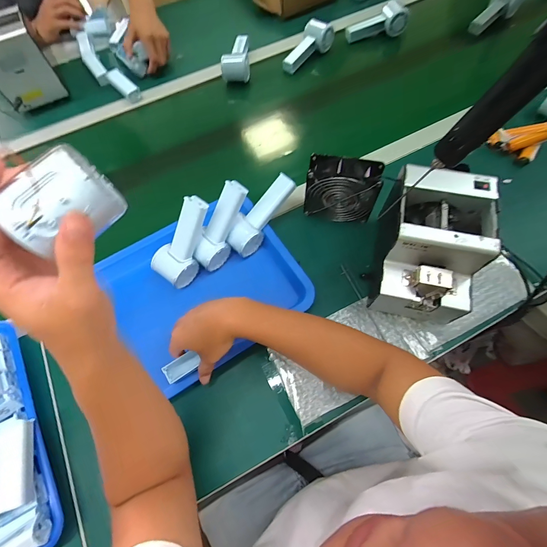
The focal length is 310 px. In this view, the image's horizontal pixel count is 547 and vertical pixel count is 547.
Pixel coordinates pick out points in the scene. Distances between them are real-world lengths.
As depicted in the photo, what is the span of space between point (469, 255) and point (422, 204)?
0.103 metres

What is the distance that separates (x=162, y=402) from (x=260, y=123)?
144.4 cm

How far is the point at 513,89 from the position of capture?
27.6cm

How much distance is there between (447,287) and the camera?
0.416 m

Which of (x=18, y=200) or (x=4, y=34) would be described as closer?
(x=18, y=200)

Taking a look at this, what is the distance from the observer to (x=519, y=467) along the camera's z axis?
0.229 metres

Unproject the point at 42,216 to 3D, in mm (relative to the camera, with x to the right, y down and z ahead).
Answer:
(-142, -35, 189)

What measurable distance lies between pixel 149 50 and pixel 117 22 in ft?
0.823

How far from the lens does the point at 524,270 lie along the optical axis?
0.509 m

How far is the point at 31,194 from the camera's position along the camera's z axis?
18.5cm

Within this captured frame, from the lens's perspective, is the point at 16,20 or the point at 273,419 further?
the point at 16,20

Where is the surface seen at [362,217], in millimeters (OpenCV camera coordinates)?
(159, -101, 556)

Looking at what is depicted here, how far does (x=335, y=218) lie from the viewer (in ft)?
1.839

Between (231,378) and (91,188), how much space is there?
35.7cm

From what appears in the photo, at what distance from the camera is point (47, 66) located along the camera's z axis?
697 millimetres

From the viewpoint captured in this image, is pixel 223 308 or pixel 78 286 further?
pixel 223 308

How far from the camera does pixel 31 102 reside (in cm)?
73.3

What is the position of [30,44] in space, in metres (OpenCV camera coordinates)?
(-0.516, -0.486, 0.654)

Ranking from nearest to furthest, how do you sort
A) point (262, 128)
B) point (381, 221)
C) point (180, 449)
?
point (180, 449)
point (381, 221)
point (262, 128)

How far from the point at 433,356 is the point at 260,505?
378mm

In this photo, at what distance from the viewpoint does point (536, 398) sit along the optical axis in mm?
984

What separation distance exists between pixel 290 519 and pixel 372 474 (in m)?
0.123

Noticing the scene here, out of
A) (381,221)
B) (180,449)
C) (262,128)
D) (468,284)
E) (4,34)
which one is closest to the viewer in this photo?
(180,449)
